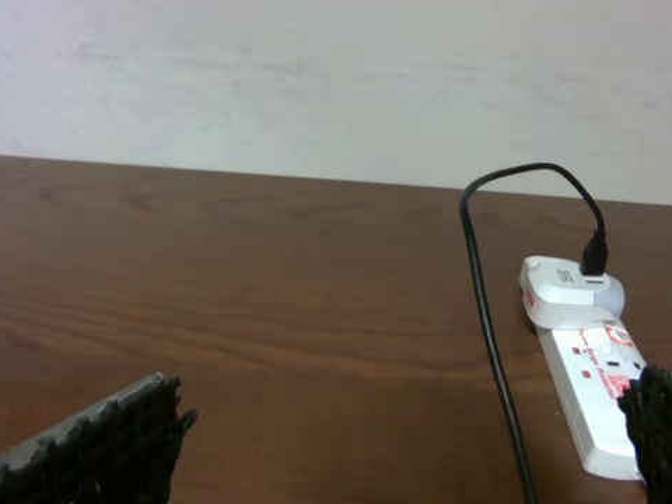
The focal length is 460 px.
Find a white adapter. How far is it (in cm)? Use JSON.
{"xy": [573, 301], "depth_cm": 32.9}
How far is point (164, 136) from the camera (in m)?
0.60
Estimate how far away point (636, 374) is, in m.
0.29
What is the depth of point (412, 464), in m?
0.26
